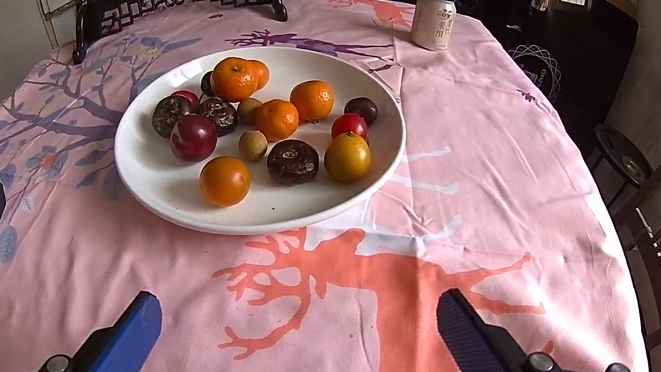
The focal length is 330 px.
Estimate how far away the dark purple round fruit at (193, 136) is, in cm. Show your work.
Physical span: about 3.8 cm
Endpoints: (193, 114), (193, 162)
Span in the image = 162 - 114 = 48 px
Distance = focal length * physical span / span in the image = 330 * 3.8 / 48 = 26.1 cm
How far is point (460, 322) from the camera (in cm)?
9.1
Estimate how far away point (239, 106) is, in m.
0.29
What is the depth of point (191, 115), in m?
0.25
